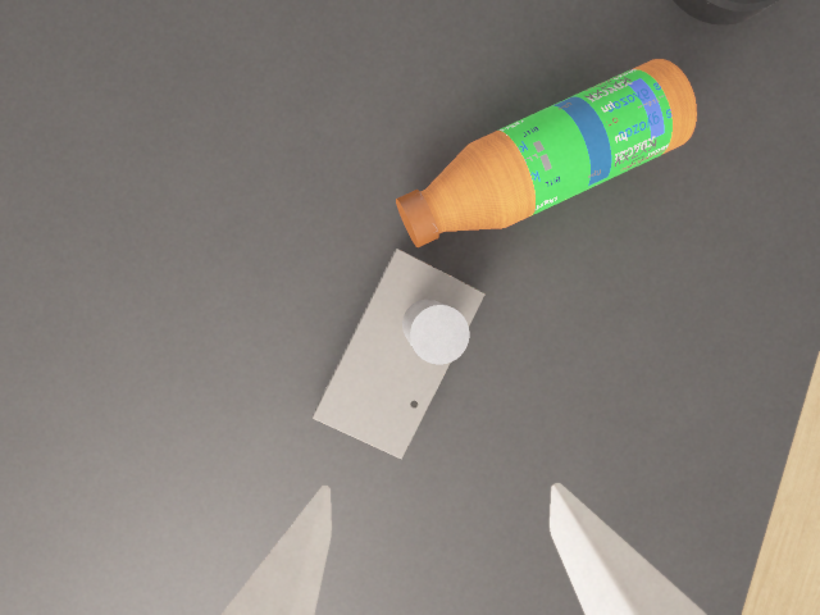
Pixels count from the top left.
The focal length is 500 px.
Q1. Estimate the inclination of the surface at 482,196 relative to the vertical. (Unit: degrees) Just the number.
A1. 65

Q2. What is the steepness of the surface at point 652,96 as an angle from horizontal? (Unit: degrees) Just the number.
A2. 11

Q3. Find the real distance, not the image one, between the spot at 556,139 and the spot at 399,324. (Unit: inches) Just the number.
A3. 5.2

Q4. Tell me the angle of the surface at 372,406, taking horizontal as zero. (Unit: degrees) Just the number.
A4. 0

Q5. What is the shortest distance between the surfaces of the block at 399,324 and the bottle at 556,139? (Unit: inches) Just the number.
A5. 0.2

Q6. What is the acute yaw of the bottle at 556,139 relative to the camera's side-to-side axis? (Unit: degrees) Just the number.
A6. 25

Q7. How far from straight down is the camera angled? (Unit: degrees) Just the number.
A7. 7

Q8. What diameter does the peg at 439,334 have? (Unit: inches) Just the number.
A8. 1.1

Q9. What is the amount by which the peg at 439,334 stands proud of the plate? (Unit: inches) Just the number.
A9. 1.9

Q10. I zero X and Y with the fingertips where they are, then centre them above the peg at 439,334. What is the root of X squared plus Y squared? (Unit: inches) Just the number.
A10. 1.6

